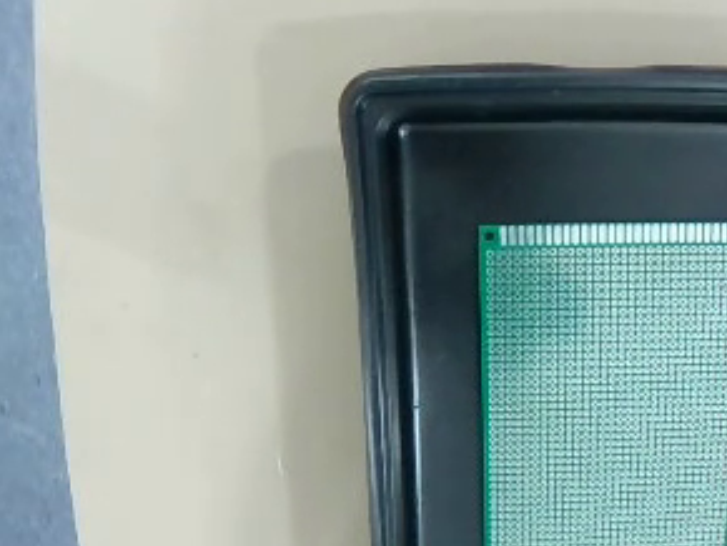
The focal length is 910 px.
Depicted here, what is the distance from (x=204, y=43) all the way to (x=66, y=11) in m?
0.04

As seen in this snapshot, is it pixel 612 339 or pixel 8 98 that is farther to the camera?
pixel 8 98

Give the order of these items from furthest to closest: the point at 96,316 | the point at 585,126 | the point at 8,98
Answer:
1. the point at 8,98
2. the point at 96,316
3. the point at 585,126

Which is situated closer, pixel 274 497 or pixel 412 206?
pixel 412 206

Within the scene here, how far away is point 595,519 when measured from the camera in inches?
10.32

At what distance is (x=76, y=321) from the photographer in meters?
0.26

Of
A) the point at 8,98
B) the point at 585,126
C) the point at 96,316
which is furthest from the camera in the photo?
the point at 8,98

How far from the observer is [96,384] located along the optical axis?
0.873 feet

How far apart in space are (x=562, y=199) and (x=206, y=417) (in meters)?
0.12

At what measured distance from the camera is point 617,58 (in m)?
0.23

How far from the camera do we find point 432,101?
0.21 metres

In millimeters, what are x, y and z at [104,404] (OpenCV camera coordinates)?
(-80, 39, 267)

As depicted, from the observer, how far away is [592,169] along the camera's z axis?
24.0 centimetres

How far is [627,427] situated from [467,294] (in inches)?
2.47

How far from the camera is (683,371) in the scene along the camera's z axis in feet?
0.82

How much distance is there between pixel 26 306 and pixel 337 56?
1.04 meters

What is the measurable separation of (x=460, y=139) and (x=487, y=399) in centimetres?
7.5

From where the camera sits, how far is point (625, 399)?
0.832 feet

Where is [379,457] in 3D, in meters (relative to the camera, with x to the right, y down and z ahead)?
(0.004, 0.048, 0.232)

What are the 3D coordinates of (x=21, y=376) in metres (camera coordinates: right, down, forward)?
(-0.482, 0.135, 1.203)

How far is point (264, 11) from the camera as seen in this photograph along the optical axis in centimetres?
24.0

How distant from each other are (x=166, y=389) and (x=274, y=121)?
86mm

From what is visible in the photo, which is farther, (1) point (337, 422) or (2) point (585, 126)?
(1) point (337, 422)
